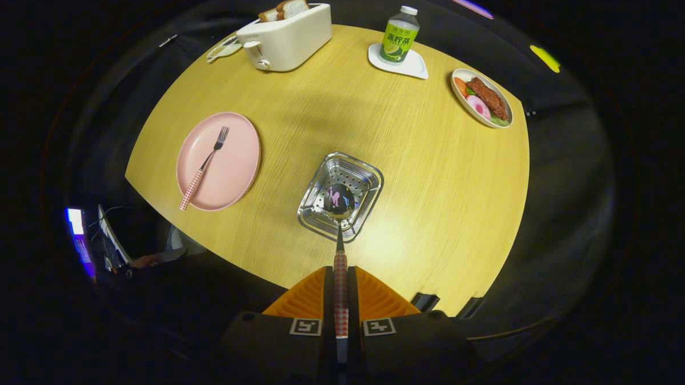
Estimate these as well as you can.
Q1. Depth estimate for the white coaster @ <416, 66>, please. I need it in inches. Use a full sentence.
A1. The white coaster @ <416, 66> lies at roughly 12.7 in from the camera.

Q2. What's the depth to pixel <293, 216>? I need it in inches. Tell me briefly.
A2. The camera is separated from pixel <293, 216> by 11.9 in.

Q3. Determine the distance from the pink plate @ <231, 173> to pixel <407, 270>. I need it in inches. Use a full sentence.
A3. The Euclidean distance from the pink plate @ <231, 173> to pixel <407, 270> measures 14.7 in.

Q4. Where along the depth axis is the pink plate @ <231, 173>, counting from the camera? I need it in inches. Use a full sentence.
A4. The distance from the camera to the pink plate @ <231, 173> is 11.8 in.

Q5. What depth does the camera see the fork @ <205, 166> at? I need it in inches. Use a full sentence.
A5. By my estimate, the fork @ <205, 166> is 11.7 in from the camera.

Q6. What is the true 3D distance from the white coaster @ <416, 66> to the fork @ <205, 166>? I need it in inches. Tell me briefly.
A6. The white coaster @ <416, 66> and the fork @ <205, 166> are 20.9 in apart.

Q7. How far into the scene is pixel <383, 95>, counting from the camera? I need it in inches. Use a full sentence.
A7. From the viewpoint of this photo, pixel <383, 95> is 12.7 in away.

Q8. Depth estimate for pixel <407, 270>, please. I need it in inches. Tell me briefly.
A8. In camera coordinates, pixel <407, 270> has a depth of 11.4 in.

